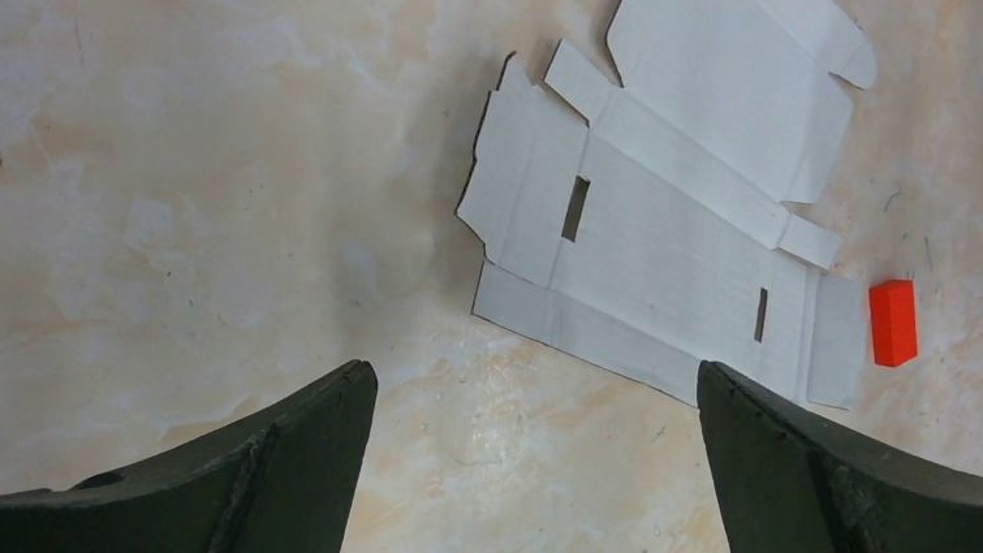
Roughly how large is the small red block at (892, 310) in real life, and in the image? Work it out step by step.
True size ≈ 5.3 cm
Endpoints: (890, 280), (897, 365)
Size in pixels = √((897 - 890)² + (365 - 280)²) = 85 px
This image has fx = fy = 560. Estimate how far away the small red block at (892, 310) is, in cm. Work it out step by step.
Distance = focal length · true size / size in pixels = 560 · 5.3 / 85 = 34.9 cm
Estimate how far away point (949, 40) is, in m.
0.353
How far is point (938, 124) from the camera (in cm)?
35.7
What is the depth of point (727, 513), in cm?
12.7
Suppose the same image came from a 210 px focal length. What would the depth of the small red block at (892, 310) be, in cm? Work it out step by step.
Distance = focal length · true size / size in pixels = 210 · 5.3 / 85 = 13.1 cm
